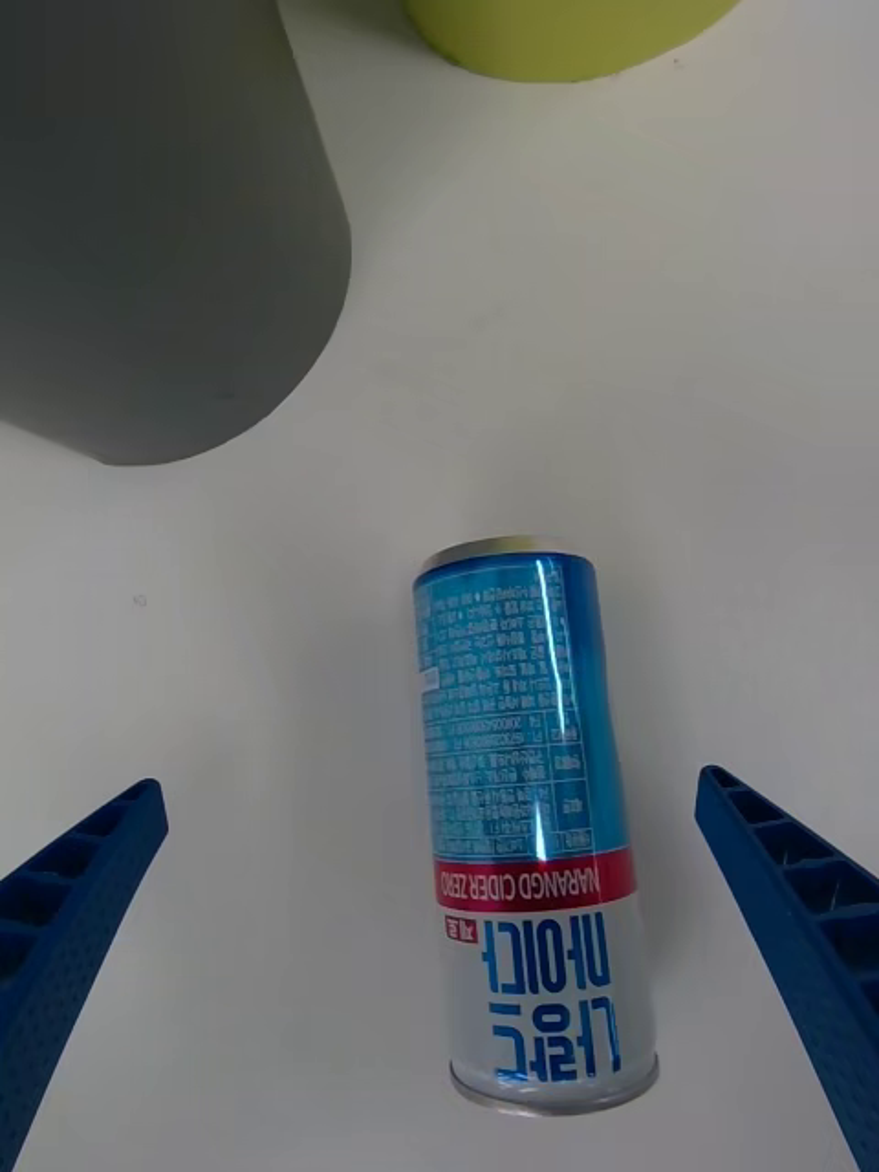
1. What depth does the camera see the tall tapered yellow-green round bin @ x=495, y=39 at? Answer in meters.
0.268 m
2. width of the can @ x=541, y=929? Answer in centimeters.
4.9 cm
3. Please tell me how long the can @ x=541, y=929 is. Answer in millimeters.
133 mm
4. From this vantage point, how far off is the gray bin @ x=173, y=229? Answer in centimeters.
18.4 cm
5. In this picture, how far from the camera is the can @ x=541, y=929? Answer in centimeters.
16.5 cm
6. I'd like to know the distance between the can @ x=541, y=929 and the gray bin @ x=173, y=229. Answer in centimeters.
19.5 cm
